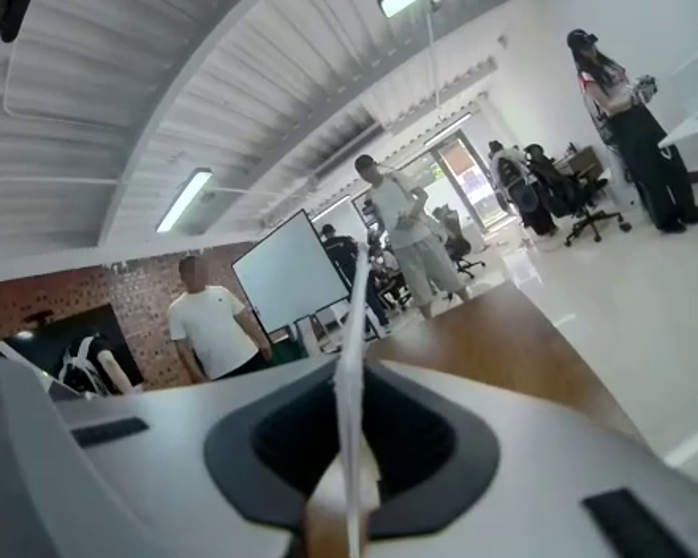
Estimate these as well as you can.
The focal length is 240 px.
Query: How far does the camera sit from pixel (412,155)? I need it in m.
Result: Close to 4.595 meters.
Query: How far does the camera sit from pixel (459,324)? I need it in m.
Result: Close to 0.704 meters.
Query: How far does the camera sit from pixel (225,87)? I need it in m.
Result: Close to 1.600 meters.
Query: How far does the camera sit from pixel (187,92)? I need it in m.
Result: Close to 1.430 meters.
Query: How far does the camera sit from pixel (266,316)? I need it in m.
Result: Close to 2.697 meters.
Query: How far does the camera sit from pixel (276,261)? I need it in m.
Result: Close to 2.401 meters.
